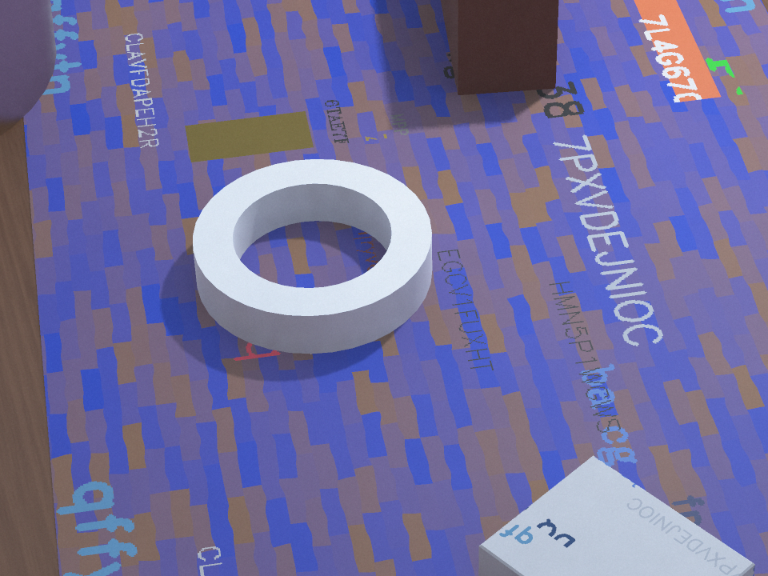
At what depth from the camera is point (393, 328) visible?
3.405 feet

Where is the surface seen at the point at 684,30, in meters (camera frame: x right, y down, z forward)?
(0.164, -0.141, 1.210)

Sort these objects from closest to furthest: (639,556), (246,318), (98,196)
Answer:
(639,556)
(246,318)
(98,196)

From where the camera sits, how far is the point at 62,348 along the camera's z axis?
103.5cm

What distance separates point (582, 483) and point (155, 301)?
246 millimetres

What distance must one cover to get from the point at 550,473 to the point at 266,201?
0.692ft

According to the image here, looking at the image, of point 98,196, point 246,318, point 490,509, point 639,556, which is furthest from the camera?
point 98,196

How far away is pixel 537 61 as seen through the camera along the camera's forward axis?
45.72 inches

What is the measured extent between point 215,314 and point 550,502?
209mm

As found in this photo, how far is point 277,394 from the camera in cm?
100.9

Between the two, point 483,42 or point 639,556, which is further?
point 483,42

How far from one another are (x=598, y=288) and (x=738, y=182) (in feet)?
0.36

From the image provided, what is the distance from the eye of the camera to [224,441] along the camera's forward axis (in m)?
0.99

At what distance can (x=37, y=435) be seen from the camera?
994 millimetres

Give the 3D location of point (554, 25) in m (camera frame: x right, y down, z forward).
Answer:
(0.089, -0.136, 1.147)

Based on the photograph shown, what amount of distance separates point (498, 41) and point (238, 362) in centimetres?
24.1

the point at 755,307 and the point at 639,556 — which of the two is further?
the point at 755,307

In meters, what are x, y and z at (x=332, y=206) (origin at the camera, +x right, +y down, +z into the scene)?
(-0.025, -0.040, 1.091)

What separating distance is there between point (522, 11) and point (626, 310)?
0.605ft

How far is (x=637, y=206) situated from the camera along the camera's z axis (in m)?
1.10

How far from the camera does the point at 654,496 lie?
3.018 feet

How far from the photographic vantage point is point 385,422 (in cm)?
99.5
